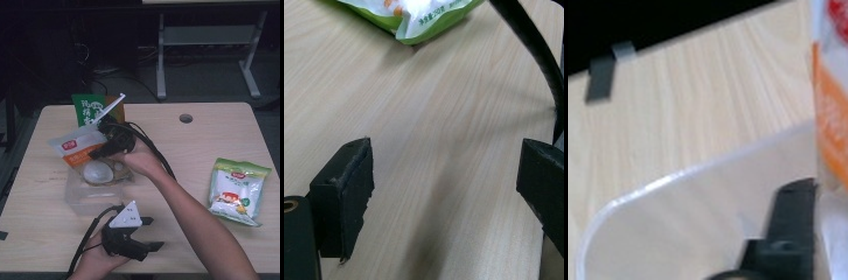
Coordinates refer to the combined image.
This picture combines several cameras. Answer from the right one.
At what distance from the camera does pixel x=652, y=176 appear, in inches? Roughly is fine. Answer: About 13 in.
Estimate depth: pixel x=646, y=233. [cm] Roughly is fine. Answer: About 22 cm.
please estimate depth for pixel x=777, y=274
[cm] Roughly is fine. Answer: About 7 cm.
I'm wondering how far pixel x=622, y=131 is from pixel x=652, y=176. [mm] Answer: About 54 mm.
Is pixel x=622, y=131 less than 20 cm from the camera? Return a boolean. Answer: False
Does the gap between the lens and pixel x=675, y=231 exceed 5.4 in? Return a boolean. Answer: True
